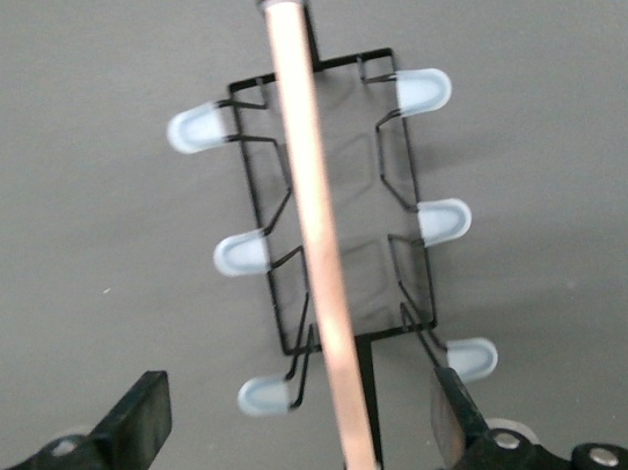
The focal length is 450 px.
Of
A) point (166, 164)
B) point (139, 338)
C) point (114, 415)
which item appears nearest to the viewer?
point (114, 415)

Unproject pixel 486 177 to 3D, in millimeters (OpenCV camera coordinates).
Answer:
(138, -46, 354)

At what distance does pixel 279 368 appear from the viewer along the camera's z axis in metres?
0.39

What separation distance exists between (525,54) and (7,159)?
16.71 inches

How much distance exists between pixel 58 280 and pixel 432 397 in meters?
0.35

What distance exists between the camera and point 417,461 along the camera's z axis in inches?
15.57

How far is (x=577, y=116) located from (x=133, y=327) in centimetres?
40.4

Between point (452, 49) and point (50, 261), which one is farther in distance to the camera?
point (50, 261)

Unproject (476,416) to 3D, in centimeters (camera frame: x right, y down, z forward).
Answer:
(4.3, 4.8, 11.7)

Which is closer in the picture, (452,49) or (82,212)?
(452,49)

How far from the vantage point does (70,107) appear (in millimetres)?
366

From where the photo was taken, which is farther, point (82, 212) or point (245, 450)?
point (245, 450)

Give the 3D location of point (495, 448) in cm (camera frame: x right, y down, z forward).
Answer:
(4.1, 4.9, 10.1)

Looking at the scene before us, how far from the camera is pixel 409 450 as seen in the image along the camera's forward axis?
0.39 meters

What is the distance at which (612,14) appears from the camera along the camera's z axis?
0.33 m

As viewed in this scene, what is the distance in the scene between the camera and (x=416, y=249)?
0.37 meters

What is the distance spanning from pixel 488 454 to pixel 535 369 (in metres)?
0.32

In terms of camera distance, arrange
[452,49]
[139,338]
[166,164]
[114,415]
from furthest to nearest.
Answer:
[139,338] → [166,164] → [452,49] → [114,415]

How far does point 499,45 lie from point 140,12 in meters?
0.28

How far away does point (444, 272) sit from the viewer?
0.37m

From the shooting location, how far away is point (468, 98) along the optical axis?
0.34 metres

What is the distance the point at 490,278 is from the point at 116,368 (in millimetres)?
331

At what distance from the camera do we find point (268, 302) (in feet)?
1.25
